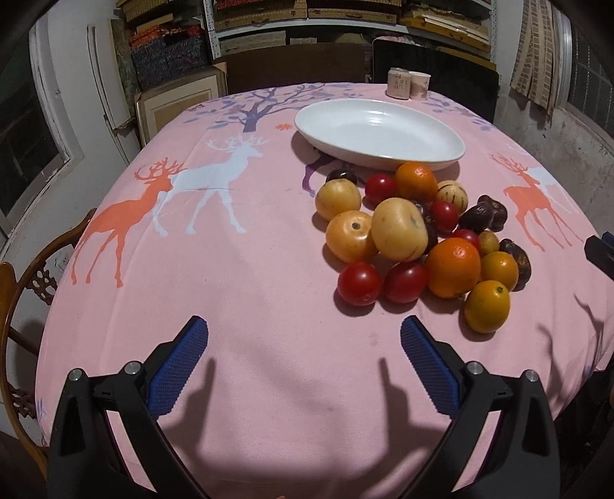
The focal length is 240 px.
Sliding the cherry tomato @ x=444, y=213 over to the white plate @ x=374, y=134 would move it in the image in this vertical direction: up.
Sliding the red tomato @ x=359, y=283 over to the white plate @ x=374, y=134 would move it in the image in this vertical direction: up.
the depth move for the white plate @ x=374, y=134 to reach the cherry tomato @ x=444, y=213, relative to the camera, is closer
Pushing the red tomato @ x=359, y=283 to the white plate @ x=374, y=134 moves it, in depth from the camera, farther
